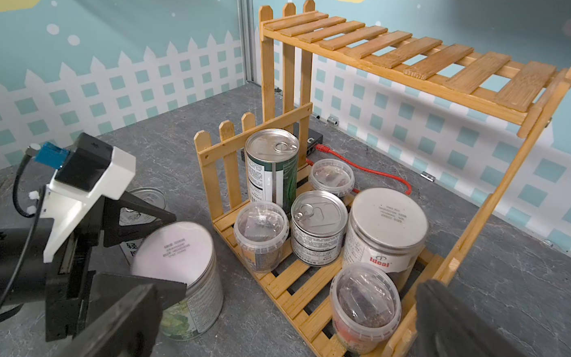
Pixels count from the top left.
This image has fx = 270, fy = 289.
Operator: Tell me how far into the scene point (x=502, y=69) sits, measured from the camera. Tell me briefly.
Robot: Point (x=502, y=69) lies at roughly 23.7 cm from the camera.
Operator: What's the distance between point (x=502, y=69) and point (x=504, y=212)? Tell me briefly.
Robot: The Euclidean distance from point (x=502, y=69) to point (x=504, y=212) measures 38.2 cm.
Operator: What distance is point (x=291, y=108) from the camera at? Tell me briefly.
Robot: Point (x=291, y=108) appears at a camera distance of 43.9 cm.
Operator: Under 100 cm from the camera, point (x=483, y=179)? Write 1 for yes and 0 for no.
Robot: 1
Operator: Okay, point (x=504, y=212) versus point (x=538, y=131): which one's closer to the camera? Answer in a sentence.
Robot: In the comparison between point (x=504, y=212) and point (x=538, y=131), the closer to the camera is point (x=538, y=131).
Operator: What depth would a depth sensor at the camera report for point (x=314, y=165)? Tell me briefly.
Robot: The photo places point (x=314, y=165) at a depth of 44.0 cm.
Operator: For the log: distance between point (x=538, y=131) and point (x=291, y=108)? Answer in a sentence.
Robot: The segment joining point (x=538, y=131) and point (x=291, y=108) has a length of 31.7 cm.
